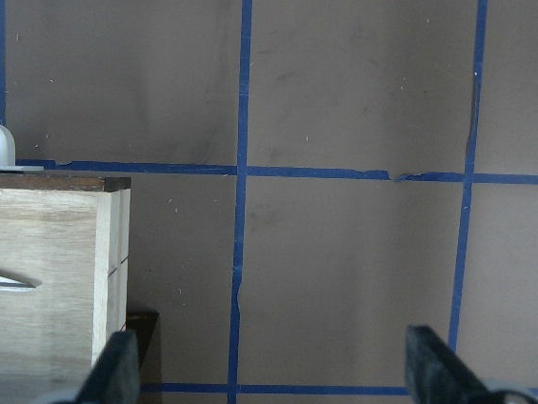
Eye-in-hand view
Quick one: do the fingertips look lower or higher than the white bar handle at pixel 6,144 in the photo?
lower
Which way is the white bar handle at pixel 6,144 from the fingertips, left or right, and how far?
left 169 millimeters
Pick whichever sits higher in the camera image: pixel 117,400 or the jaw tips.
the jaw tips
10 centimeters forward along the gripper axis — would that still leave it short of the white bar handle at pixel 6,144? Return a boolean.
true
